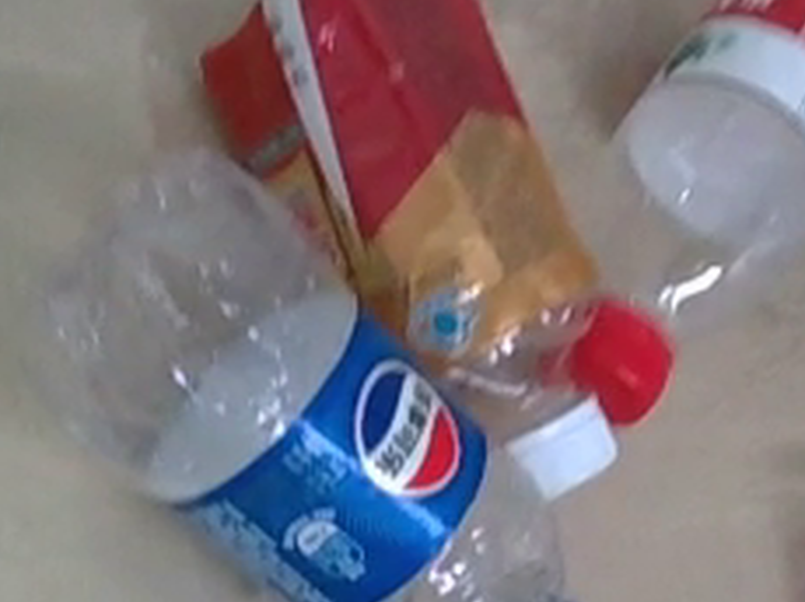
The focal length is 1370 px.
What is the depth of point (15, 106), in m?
0.298
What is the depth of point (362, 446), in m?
0.259
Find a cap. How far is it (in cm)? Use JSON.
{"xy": [624, 355], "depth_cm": 33.9}
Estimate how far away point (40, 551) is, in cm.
27.7
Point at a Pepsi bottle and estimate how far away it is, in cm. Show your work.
Pixel: (218, 362)
Opposite edges: (247, 569), (430, 386)
Size in pixels = √((430 - 247)² + (569 - 386)²) = 259 px
Real size ≈ 5.1 cm
Depth = focal length × real size / size in pixels = 1370 × 5.1 / 259 = 27.0 cm
